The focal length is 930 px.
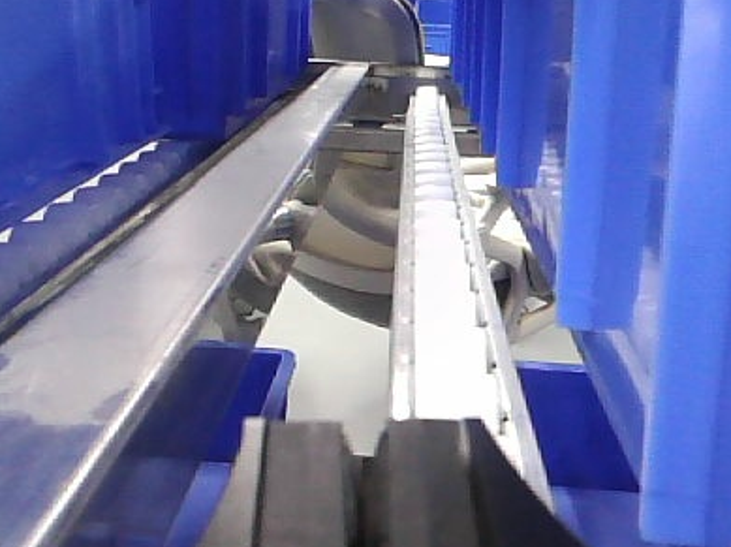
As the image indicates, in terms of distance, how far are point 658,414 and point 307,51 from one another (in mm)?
819

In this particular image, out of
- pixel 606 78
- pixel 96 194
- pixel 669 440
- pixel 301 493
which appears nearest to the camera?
pixel 301 493

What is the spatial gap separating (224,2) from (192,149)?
106 mm

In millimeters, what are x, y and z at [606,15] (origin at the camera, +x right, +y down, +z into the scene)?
(60, -64, 229)

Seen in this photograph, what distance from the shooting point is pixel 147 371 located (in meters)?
0.243

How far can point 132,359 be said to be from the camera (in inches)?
9.87

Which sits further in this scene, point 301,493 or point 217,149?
point 217,149

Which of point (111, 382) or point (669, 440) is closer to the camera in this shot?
point (669, 440)

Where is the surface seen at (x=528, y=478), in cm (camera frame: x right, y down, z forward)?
(4.5, 5.7, 26.1)

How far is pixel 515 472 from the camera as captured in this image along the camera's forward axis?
0.096 meters

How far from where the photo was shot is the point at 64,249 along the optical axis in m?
0.403

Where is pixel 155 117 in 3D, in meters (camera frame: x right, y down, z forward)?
(-0.134, -0.100, 0.586)

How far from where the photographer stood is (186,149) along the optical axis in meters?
0.591

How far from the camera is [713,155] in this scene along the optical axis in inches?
6.47

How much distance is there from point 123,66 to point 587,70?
0.346 meters

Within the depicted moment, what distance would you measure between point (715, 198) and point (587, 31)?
3.33 inches

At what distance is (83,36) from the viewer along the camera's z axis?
1.511ft

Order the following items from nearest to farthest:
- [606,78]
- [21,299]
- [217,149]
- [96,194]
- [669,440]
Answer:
[669,440] → [606,78] → [21,299] → [96,194] → [217,149]

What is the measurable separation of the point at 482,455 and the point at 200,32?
1.800ft

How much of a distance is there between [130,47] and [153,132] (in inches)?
2.57

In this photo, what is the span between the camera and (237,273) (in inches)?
13.69

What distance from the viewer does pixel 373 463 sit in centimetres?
9.8

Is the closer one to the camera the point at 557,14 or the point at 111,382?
the point at 111,382
